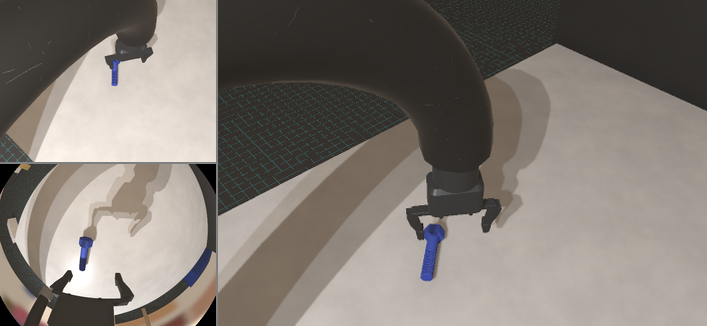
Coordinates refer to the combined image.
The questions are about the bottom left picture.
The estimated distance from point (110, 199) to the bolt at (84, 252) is 12cm.
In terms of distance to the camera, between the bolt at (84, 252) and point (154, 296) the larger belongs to point (154, 296).
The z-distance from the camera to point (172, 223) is 14cm.
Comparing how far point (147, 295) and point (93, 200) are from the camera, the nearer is point (93, 200).
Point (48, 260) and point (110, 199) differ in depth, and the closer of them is point (110, 199).
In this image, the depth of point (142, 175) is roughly 10cm.
